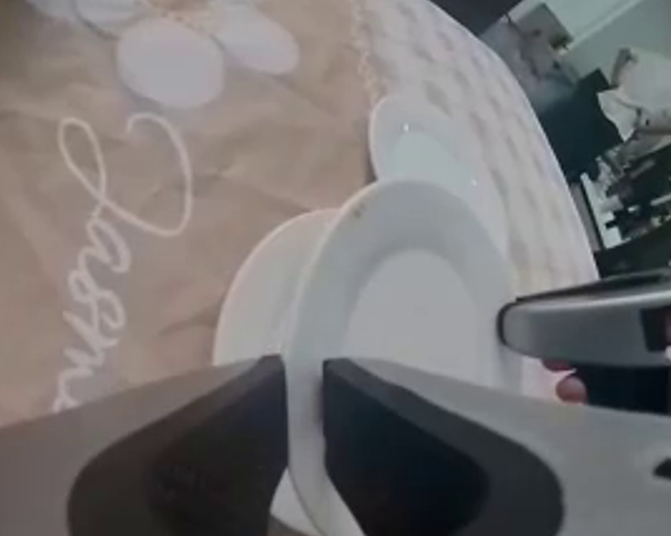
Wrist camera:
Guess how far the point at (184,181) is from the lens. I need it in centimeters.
Approx. 15.3 cm
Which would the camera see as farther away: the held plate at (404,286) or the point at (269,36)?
The point at (269,36)
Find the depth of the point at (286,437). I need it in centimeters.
Approx. 11.4 cm
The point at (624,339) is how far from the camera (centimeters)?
Approx. 14.5 cm
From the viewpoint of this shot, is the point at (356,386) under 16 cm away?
Yes
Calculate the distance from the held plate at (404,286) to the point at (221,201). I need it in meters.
Approx. 0.088 m
